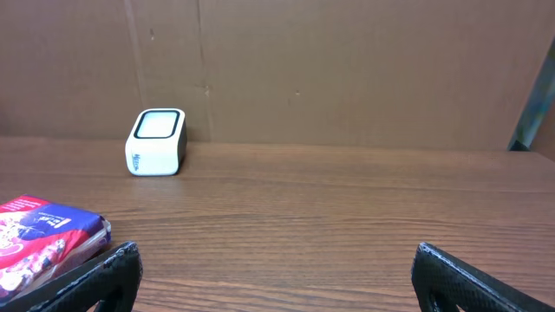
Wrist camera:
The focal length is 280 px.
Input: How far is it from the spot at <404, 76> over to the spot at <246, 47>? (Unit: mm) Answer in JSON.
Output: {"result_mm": 323}
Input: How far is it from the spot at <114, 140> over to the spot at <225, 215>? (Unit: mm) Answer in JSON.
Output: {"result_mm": 404}
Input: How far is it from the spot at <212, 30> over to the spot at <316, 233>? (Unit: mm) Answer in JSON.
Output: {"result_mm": 429}
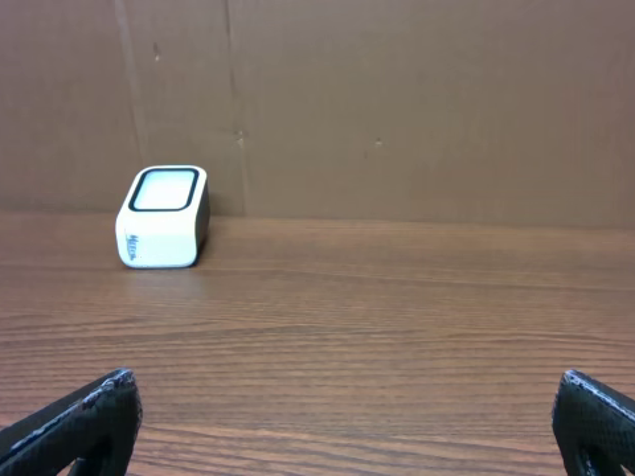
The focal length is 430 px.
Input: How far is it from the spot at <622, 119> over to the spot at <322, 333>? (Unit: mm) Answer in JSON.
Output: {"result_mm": 487}
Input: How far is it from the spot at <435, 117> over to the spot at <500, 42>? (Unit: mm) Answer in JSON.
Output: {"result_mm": 117}
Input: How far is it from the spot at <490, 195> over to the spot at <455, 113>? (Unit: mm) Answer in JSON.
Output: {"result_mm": 130}
